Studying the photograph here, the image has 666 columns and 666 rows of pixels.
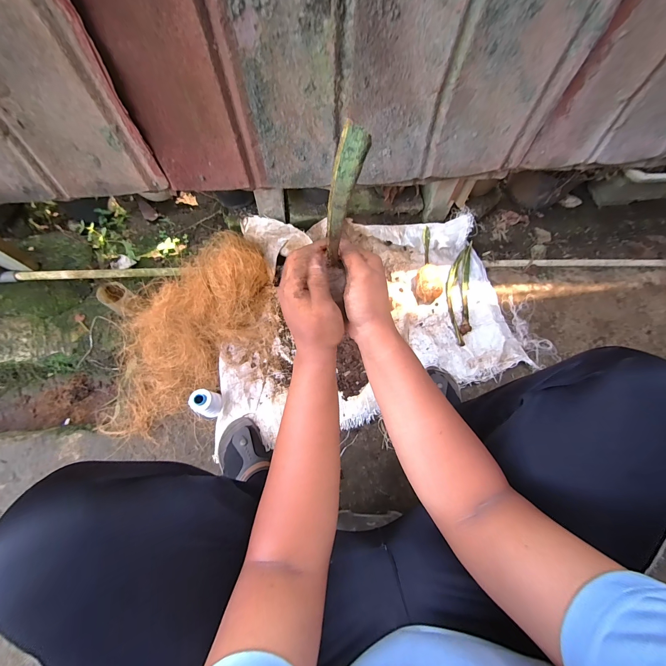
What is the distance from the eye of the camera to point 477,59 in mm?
507

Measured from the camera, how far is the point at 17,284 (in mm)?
754

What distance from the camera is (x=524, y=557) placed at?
25.9cm

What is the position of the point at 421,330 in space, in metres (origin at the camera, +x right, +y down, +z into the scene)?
(0.253, -0.006, 0.834)

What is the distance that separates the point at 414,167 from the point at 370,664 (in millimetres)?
807

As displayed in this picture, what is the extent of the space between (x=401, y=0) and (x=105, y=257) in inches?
35.62

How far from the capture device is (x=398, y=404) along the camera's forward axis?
1.143ft

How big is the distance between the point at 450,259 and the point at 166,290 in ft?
2.65

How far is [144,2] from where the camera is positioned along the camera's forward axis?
40.8 cm

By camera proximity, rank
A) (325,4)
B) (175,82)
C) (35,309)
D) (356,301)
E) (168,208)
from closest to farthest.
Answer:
1. (356,301)
2. (325,4)
3. (175,82)
4. (35,309)
5. (168,208)

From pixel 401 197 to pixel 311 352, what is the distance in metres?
0.75

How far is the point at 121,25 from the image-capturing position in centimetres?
42.7

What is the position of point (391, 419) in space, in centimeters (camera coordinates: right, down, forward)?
(7.2, 10.6, 35.9)

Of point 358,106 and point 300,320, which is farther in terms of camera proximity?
point 358,106

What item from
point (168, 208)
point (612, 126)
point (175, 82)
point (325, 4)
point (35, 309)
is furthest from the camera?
point (168, 208)

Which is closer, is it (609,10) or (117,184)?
(609,10)

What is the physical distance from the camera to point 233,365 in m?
0.76

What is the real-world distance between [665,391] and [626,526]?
0.14 m

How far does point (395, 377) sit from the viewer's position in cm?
34.6

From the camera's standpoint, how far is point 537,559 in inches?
9.88

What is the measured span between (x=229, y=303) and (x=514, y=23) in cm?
73.1

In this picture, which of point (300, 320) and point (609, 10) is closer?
point (300, 320)

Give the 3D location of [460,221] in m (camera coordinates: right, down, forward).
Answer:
(0.406, -0.354, 0.928)
